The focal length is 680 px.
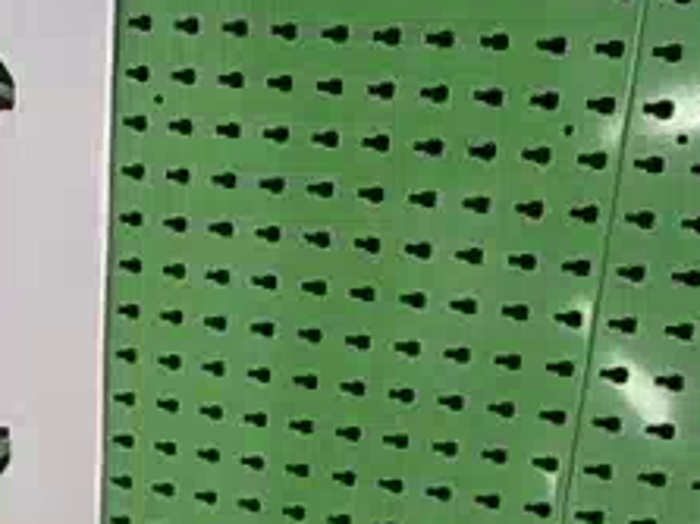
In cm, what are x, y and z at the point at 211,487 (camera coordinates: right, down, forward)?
(-15.8, 25.8, 76.0)

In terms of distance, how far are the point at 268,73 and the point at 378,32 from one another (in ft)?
0.387

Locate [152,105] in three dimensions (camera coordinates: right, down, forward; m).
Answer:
(-0.212, -0.168, 0.714)

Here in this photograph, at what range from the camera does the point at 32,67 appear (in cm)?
56.6

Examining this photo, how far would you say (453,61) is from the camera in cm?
67.1

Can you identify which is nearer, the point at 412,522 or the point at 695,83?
the point at 695,83

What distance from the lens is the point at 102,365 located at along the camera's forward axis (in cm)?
75.5

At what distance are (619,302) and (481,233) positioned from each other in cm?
15.0

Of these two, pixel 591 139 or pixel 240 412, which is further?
pixel 240 412

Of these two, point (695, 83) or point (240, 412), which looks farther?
point (240, 412)

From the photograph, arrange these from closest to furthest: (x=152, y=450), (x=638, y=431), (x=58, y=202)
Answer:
(x=58, y=202) → (x=638, y=431) → (x=152, y=450)

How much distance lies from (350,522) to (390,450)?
3.90 inches

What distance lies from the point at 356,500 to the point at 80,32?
0.563 m

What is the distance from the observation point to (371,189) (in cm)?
70.1

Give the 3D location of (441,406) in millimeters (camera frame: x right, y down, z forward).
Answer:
(94, 152, 717)

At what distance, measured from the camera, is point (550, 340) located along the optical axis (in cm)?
69.5

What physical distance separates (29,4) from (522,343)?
55.5cm

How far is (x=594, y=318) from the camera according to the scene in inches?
27.07

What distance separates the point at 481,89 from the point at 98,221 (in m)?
0.421

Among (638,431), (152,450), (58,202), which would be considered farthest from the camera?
(152,450)

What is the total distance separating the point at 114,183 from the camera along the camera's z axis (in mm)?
730

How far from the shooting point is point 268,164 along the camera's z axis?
70.8 centimetres

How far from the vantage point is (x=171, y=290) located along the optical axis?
2.426 feet
